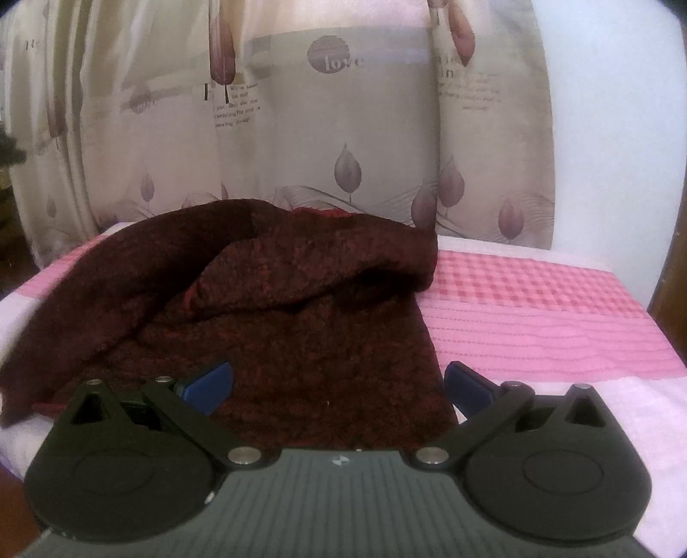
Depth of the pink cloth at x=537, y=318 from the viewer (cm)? about 37.4 cm
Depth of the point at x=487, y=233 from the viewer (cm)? about 57.0 cm
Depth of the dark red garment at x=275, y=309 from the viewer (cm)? about 34.1 cm
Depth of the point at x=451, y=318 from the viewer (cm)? about 37.9 cm
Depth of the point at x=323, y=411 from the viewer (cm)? about 23.8 cm
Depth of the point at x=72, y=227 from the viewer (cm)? about 71.9 cm
